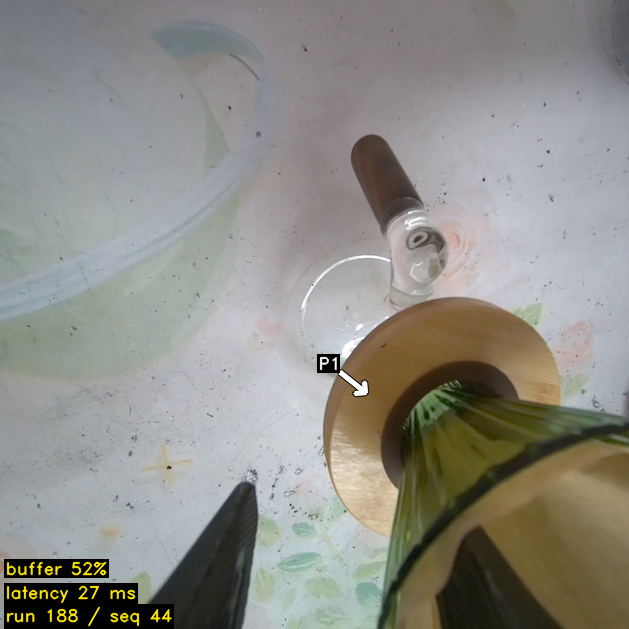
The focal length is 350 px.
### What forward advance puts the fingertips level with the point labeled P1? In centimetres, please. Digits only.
3.8

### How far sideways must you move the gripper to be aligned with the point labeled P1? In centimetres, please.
0.9 to the right

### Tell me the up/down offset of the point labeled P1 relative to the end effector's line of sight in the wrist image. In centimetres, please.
0.4 up

